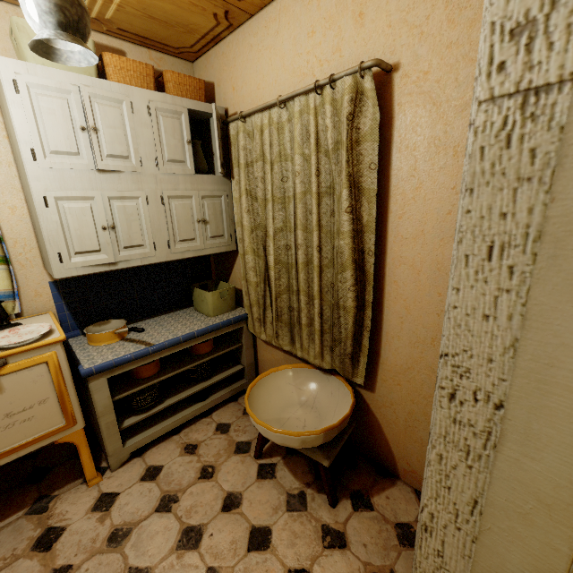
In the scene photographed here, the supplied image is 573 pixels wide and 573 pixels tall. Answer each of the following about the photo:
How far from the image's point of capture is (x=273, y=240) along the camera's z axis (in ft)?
6.52

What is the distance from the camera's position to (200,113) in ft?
7.12

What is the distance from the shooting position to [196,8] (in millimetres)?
1792

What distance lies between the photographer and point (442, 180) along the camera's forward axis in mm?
1312

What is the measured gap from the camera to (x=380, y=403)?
6.04 feet

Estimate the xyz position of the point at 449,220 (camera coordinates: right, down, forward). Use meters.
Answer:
(0.76, -0.30, 1.33)

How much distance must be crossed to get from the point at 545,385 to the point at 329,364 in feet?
4.98

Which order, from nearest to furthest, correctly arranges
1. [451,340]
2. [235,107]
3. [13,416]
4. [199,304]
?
[451,340], [13,416], [235,107], [199,304]

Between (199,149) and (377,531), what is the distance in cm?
280

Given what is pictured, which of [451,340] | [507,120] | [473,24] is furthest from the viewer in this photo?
[473,24]

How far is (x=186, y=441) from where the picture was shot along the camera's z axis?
7.25ft

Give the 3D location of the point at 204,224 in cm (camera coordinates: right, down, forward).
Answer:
(-65, -50, 229)

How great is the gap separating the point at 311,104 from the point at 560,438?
171 centimetres

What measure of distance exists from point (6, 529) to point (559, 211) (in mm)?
2798

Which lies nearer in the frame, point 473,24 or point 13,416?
point 473,24

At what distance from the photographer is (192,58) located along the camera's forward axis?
7.88 feet

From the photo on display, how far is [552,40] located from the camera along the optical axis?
43 cm

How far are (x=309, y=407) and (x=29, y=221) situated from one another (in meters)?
2.28

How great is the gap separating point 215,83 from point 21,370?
2.38 metres

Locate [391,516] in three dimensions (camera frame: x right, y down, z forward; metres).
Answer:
(0.60, 1.31, 1.64)

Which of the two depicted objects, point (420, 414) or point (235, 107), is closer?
point (420, 414)

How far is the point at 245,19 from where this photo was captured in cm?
191
